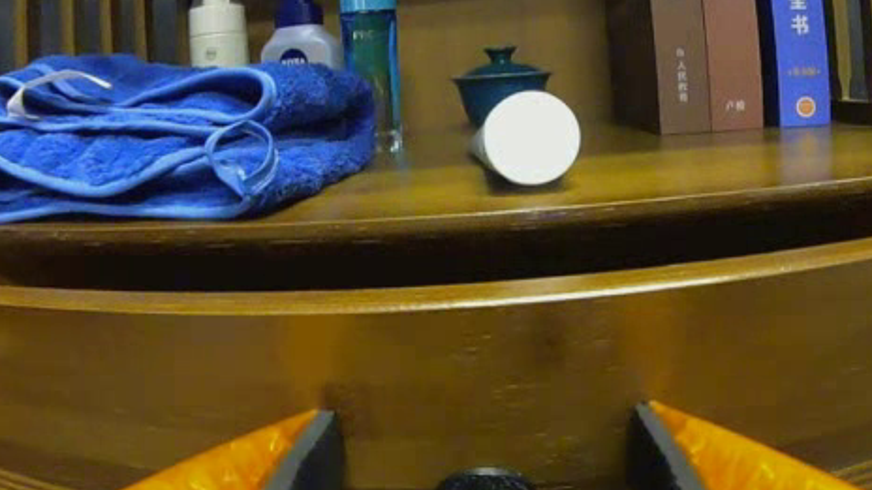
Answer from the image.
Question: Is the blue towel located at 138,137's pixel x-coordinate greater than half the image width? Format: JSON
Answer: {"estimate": "no"}

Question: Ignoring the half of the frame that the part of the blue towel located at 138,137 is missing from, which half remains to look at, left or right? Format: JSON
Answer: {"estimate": "left"}

